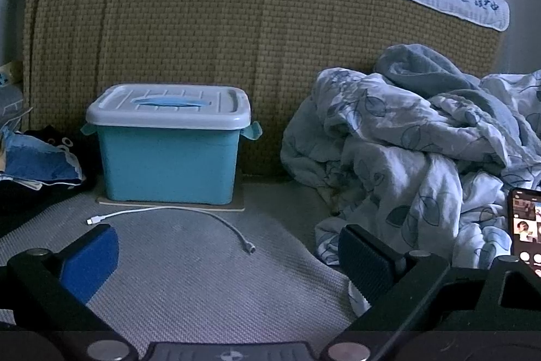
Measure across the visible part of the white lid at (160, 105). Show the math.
True size ≈ 26.0 cm
Endpoints: (93, 103), (250, 109)
Apparent size = √((250 - 93)² + (109 - 103)²) = 157 px
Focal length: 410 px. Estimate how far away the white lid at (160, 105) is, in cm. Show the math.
Depth = focal length · true size / apparent size = 410 · 26.0 / 157 = 67.9 cm
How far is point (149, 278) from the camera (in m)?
0.476
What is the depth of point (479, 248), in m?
0.360
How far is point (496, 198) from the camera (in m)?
0.406
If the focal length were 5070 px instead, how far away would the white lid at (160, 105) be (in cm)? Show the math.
Depth = focal length · true size / apparent size = 5070 · 26.0 / 157 = 839.6 cm
